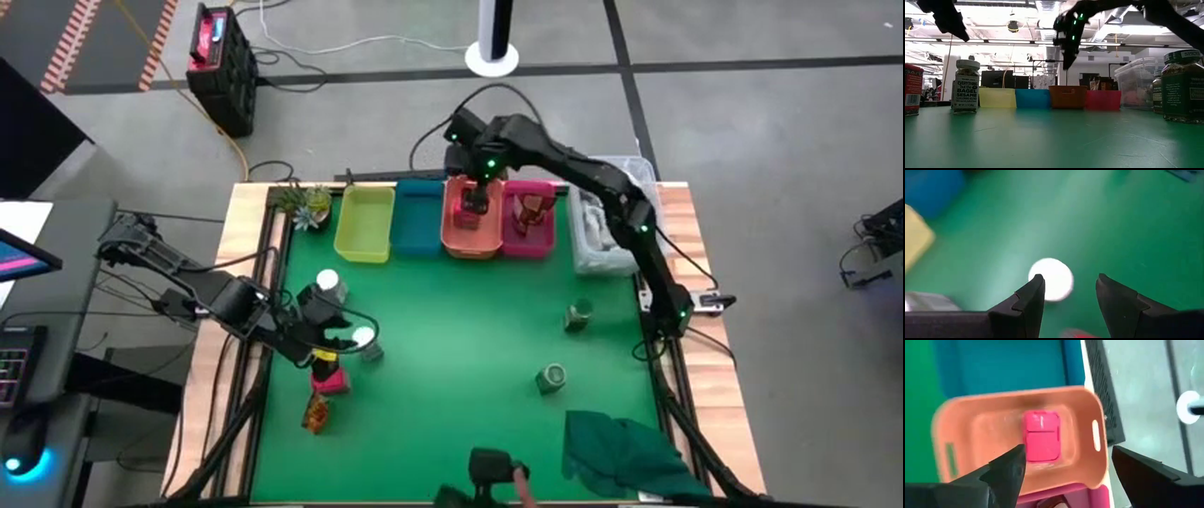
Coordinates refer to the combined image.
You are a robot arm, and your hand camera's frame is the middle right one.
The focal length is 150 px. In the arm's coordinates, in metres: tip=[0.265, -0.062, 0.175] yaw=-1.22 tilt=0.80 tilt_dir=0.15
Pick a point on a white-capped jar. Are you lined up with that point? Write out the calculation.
White-capped jar: at (1050, 280)
Going straight down, the gripper lands at: (1053, 296)
Error right in the picture ≈ -0.004 m
Error up in the picture ≈ 0.018 m
Picture right, in the arm's axes = (cos(yaw), sin(yaw)) = (cos(-1.22), sin(-1.22)) = (0.344, -0.939)
Picture up, in the arm's axes = (-sin(yaw), cos(yaw)) = (0.939, 0.344)
Move = error right × picture right + error up × picture up = -0.004 × (0.344, -0.939) + 0.018 × (0.939, 0.344) = (0.016, 0.010) m
Target = tip + move = (0.265, -0.062) + (0.016, 0.010) = (0.281, -0.052) m
Distance to move = √(0.016² + 0.010²) = 0.019 m
Lined up (within 0.02 m)? 0.019 < 0.02, so yes
